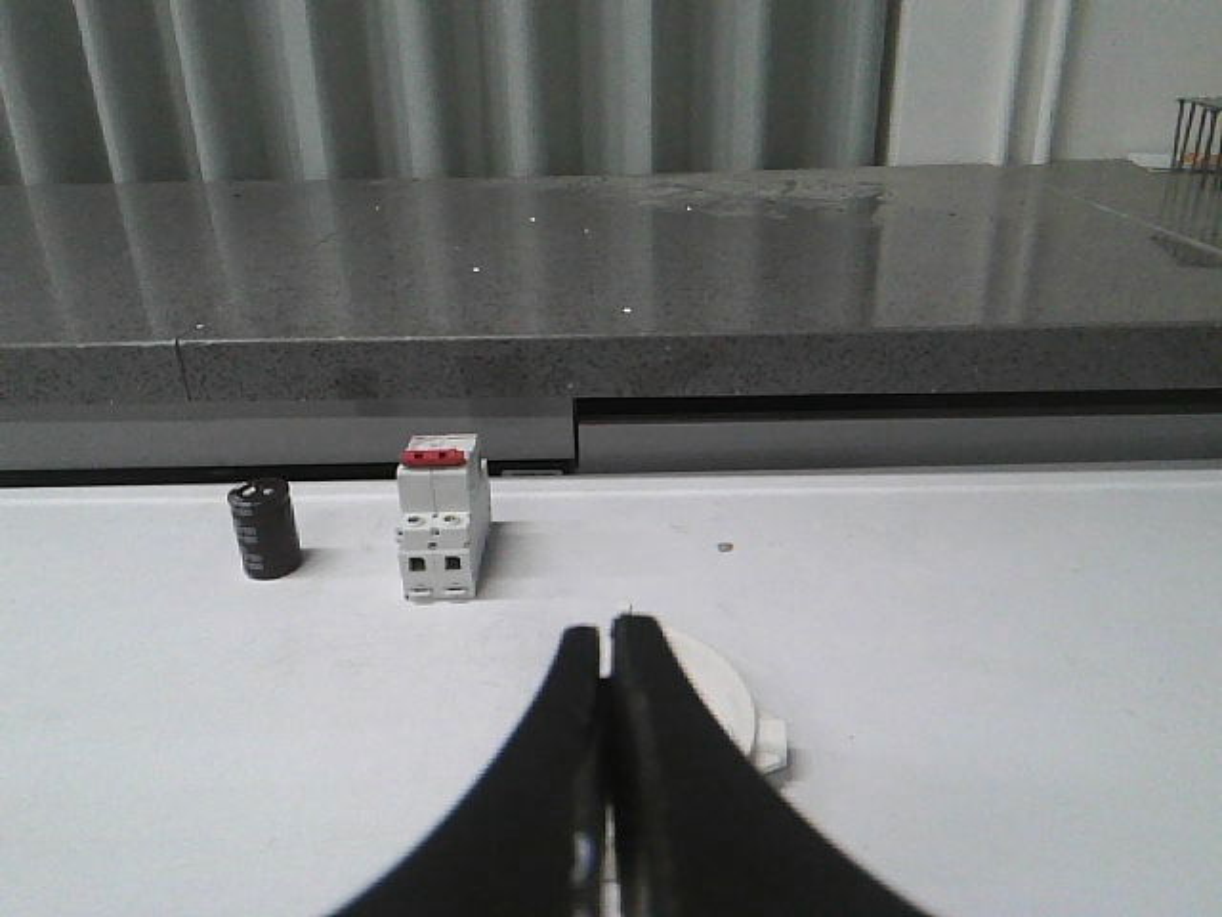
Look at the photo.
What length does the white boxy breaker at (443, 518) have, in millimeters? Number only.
83
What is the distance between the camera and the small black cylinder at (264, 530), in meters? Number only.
0.487
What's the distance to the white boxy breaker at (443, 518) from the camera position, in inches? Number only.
18.2
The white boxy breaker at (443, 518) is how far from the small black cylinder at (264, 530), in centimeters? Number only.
10.0
